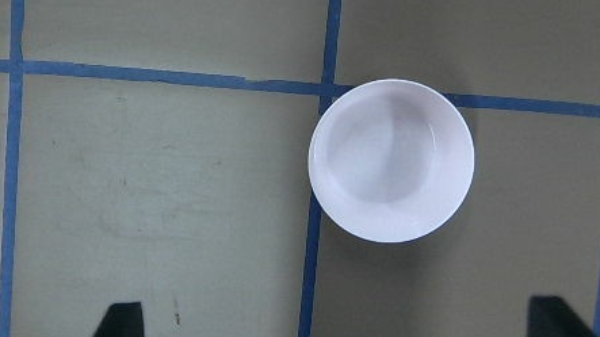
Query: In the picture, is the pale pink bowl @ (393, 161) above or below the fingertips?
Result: The pale pink bowl @ (393, 161) appears above the fingertips in the picture.
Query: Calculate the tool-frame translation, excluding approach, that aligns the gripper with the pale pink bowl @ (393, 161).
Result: To line the gripper up with the pale pink bowl @ (393, 161) in its own frame, it should move 73 millimeters to the right and 39 millimeters down.
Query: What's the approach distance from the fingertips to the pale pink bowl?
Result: In the gripper's forward direction, the gap from the tips to the pale pink bowl measures 337 millimeters.
